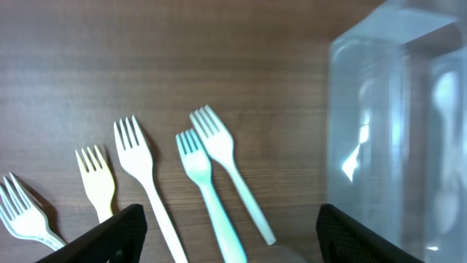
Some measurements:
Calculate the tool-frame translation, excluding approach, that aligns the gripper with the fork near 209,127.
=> left: 0.025 metres, then down: 0.031 metres
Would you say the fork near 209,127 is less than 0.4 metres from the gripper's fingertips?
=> yes
